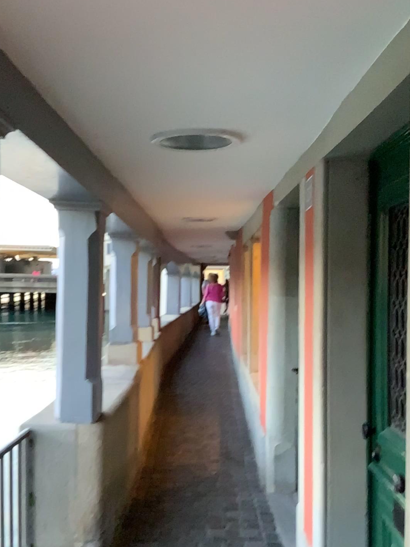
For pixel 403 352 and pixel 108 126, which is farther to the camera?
pixel 108 126

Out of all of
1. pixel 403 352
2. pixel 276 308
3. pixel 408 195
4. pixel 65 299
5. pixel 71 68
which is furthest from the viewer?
pixel 276 308

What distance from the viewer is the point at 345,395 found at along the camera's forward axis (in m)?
2.41

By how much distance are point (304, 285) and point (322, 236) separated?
1621 millimetres

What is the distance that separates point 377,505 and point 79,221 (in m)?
1.94

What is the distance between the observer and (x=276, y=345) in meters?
4.28

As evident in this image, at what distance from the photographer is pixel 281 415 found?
4174 millimetres

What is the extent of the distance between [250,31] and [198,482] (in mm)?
3387

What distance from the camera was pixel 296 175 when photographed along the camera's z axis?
3486mm

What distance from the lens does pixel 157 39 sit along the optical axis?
1493mm

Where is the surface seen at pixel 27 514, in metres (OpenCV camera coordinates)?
(-0.91, 1.23, 3.12)

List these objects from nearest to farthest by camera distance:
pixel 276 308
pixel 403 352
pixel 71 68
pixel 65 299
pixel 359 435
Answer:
pixel 71 68
pixel 403 352
pixel 359 435
pixel 65 299
pixel 276 308

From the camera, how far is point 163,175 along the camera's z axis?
3671 mm

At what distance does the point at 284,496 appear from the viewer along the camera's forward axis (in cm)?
399

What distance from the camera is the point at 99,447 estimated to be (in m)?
3.28

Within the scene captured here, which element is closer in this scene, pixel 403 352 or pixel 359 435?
pixel 403 352

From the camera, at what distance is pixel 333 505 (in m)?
2.41

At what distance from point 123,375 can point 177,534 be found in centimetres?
125

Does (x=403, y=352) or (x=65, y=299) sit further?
(x=65, y=299)

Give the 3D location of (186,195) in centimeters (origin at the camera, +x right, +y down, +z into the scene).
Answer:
(-13, -56, 451)

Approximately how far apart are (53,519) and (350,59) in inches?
103

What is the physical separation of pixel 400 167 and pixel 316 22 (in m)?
0.92

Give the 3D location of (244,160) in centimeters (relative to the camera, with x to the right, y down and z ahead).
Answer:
(20, -58, 322)
